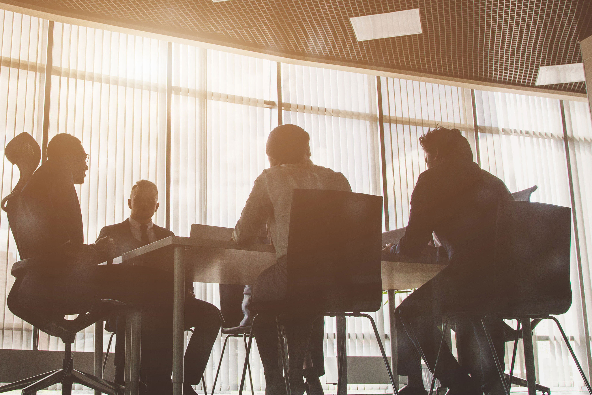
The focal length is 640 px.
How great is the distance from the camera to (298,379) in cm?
267

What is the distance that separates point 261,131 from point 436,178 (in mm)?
4284

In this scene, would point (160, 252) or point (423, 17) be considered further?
point (423, 17)

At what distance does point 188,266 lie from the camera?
2868 mm

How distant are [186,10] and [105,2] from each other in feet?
2.28

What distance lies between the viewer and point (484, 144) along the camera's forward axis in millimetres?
7920

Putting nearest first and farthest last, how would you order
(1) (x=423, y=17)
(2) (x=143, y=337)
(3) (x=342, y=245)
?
(3) (x=342, y=245), (2) (x=143, y=337), (1) (x=423, y=17)

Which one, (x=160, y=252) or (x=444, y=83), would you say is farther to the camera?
(x=444, y=83)

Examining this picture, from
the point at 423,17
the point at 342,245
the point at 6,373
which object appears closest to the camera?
the point at 342,245

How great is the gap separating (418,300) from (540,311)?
497 millimetres

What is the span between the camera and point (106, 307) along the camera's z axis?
273 centimetres

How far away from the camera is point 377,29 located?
5978mm

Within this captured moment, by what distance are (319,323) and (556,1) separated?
3.95 meters

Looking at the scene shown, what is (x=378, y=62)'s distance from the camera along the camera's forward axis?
6.76 meters

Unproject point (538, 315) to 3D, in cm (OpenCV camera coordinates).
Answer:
(103, 50, 276)

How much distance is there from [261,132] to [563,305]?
4630 millimetres

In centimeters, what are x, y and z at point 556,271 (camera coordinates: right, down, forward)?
(107, 30, 269)

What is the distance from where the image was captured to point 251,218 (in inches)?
99.8

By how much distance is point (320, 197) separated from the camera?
233 cm

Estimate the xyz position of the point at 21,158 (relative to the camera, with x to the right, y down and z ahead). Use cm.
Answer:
(-129, -18, 292)

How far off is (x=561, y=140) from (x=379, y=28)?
3.53 metres

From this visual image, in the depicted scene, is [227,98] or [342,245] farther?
[227,98]

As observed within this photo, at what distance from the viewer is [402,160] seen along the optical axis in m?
7.57
